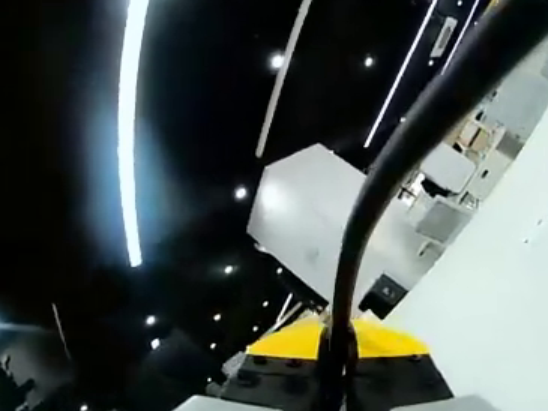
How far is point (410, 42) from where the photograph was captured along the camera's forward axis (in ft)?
13.774

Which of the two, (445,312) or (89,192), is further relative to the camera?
(89,192)

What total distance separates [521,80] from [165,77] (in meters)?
2.393

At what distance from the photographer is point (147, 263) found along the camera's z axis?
342.4 cm

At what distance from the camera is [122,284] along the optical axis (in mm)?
3293

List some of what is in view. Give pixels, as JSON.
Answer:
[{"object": "black data cable", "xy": [451, 86]}]

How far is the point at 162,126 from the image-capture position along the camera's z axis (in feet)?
8.447

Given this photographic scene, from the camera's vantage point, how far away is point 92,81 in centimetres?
185.4

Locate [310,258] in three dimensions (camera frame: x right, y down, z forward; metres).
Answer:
(0.373, 0.573, 3.351)

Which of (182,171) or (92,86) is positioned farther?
(182,171)

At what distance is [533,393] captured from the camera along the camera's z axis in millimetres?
143

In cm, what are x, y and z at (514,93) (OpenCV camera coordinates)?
(101.2, -46.3, 100.4)

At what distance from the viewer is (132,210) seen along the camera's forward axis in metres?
2.249

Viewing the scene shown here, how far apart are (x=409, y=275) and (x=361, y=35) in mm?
2929

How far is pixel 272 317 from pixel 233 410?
16.686 feet

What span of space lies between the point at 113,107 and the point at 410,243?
115.29 inches

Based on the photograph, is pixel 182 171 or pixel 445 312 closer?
pixel 445 312

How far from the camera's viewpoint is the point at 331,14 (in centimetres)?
290.8
